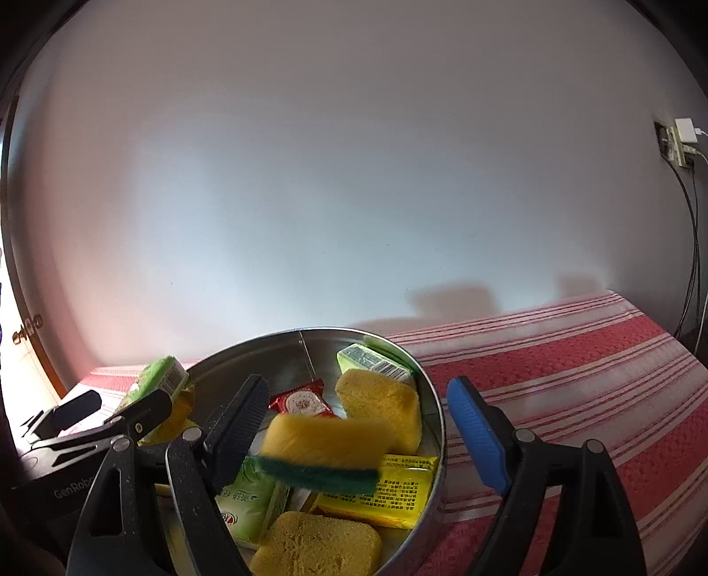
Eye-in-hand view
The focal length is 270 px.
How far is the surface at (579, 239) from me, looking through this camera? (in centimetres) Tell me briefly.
That's 28.5 cm.
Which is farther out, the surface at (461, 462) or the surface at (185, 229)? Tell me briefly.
The surface at (185, 229) sits farther back.
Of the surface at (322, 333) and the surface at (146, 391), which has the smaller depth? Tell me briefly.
the surface at (146, 391)
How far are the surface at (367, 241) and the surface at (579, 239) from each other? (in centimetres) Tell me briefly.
31.1 cm or so.
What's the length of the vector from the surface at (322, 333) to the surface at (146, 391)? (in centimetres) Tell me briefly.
My estimate is 18.0 cm.
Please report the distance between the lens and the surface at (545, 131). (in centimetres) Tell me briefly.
Looks like 23.2 cm.
